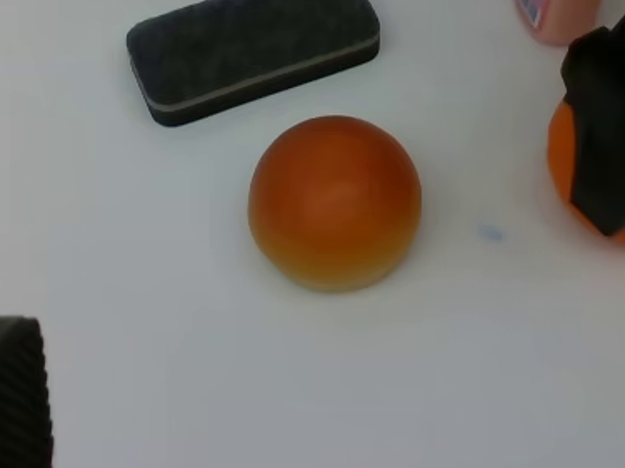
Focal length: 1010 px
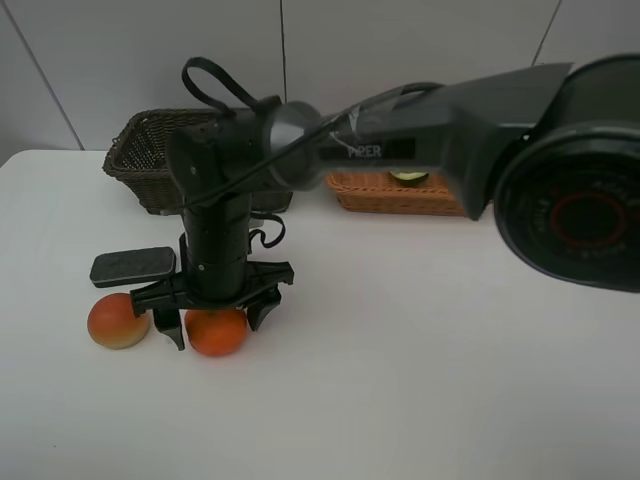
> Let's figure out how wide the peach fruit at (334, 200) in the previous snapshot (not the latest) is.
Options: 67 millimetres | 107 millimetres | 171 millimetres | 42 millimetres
67 millimetres
